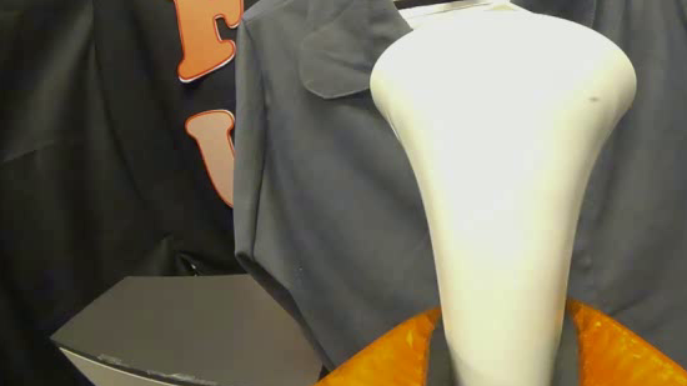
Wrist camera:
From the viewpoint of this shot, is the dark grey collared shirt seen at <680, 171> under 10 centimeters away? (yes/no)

no

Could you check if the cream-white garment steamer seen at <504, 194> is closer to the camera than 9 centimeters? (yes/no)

no

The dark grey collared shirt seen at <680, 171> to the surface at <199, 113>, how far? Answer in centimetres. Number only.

113.6

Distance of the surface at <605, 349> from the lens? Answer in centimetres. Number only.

8.9

